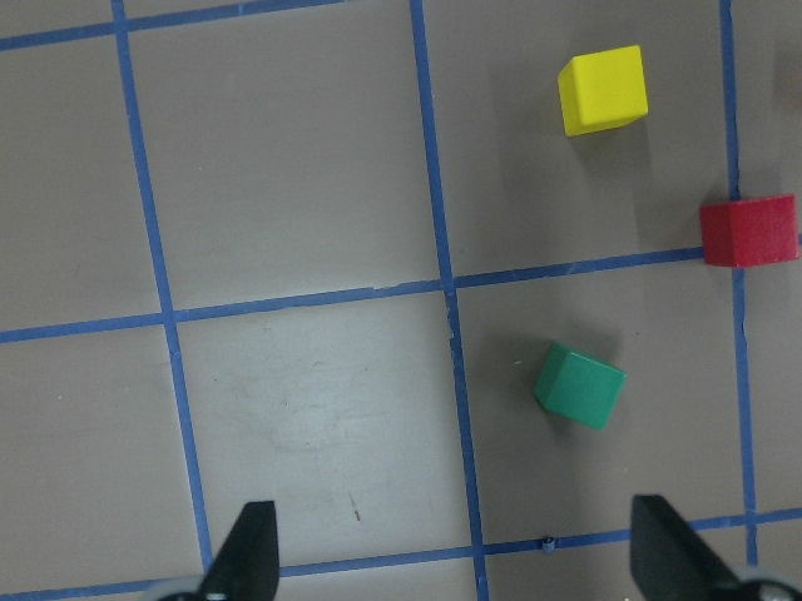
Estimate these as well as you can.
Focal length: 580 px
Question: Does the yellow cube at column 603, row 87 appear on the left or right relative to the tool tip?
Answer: Right

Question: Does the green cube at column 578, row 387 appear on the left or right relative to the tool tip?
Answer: Right

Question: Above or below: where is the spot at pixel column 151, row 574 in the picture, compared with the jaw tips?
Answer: Below

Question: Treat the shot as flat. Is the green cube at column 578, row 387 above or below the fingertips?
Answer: Above

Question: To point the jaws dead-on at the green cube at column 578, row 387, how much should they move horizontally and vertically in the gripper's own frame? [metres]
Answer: Right 0.119 metres, down 0.040 metres

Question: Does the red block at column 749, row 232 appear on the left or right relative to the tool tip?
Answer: Right

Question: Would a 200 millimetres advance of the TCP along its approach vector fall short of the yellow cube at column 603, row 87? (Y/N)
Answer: Y

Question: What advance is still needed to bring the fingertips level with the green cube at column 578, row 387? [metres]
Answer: 0.284 metres

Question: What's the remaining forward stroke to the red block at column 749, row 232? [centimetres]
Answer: 28.7 centimetres

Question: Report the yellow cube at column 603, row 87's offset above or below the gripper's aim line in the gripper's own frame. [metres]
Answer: Up 0.184 metres

